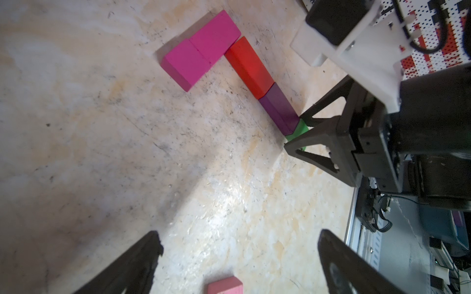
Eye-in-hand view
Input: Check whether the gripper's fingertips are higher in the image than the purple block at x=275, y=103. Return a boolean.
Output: false
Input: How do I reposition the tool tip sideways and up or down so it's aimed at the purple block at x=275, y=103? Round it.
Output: 5 centimetres to the right; 4 centimetres up
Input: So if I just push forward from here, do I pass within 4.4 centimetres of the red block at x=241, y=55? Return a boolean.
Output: false
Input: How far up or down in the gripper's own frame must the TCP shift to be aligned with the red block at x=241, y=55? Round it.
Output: 9 centimetres up
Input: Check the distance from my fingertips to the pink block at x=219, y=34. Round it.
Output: approximately 17 centimetres
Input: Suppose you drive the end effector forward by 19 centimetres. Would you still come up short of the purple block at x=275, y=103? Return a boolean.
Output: false
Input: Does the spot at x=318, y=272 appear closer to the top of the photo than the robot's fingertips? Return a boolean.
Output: false
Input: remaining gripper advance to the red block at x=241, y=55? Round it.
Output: approximately 14 centimetres
